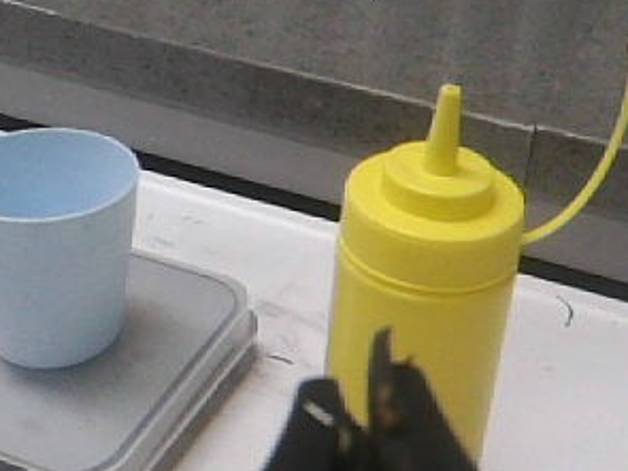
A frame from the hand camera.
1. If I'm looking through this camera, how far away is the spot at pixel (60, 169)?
Depth: 45 cm.
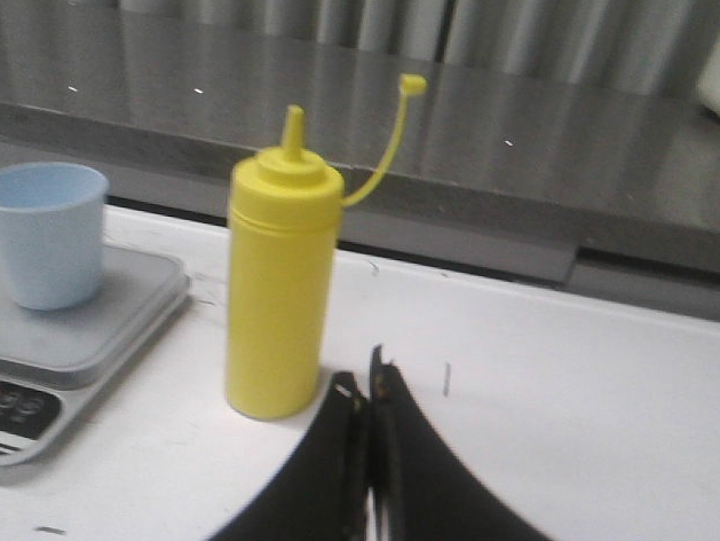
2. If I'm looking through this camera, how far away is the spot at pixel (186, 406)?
Depth: 37 cm.
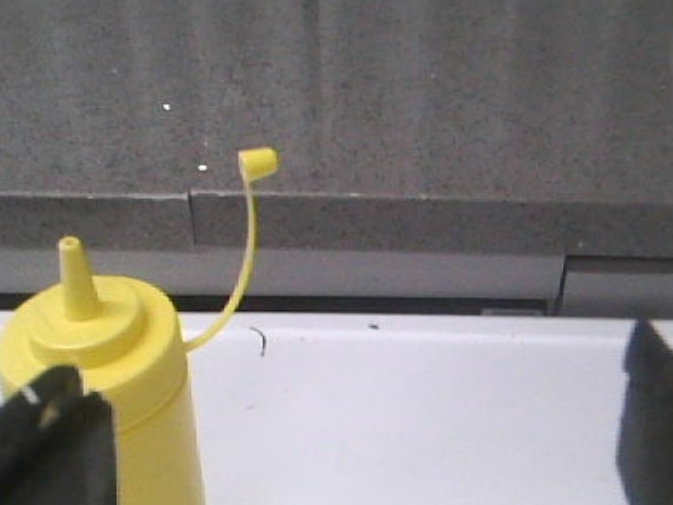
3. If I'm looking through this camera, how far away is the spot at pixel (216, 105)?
Depth: 58 cm.
